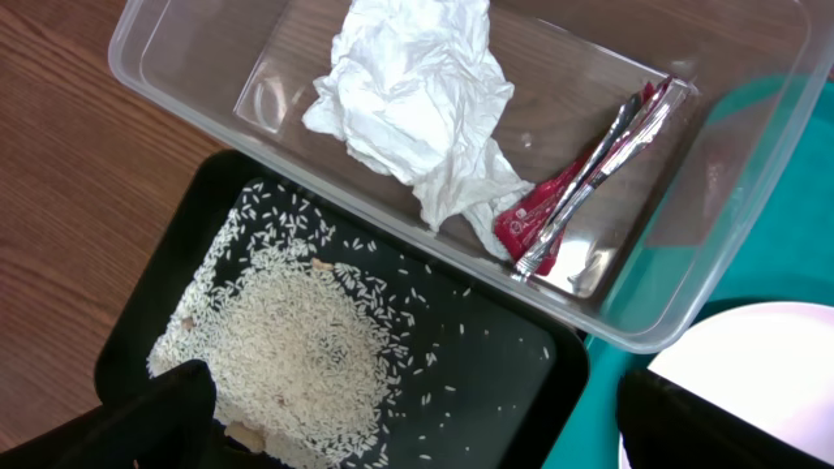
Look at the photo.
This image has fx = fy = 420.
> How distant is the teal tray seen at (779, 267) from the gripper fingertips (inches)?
It measures 11.0 inches.
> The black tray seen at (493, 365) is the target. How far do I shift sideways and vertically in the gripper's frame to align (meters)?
Shift 0.050 meters right and 0.128 meters down.
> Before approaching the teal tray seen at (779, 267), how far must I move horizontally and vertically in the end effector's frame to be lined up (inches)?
The gripper should go 8.9 inches right and 2.4 inches down.
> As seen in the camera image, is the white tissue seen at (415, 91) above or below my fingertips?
In the camera image, the white tissue seen at (415, 91) is above the fingertips.
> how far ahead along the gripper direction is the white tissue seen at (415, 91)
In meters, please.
I'd say 0.210 meters.
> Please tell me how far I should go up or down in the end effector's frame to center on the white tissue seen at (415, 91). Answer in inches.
It's 1.4 inches up in the gripper's frame.
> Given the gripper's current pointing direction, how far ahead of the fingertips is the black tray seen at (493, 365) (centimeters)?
14.3 centimeters from the fingertips.
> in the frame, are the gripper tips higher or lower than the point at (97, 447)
In the frame, the gripper tips appear higher than the point at (97, 447).
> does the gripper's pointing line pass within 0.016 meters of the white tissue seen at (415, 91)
No.
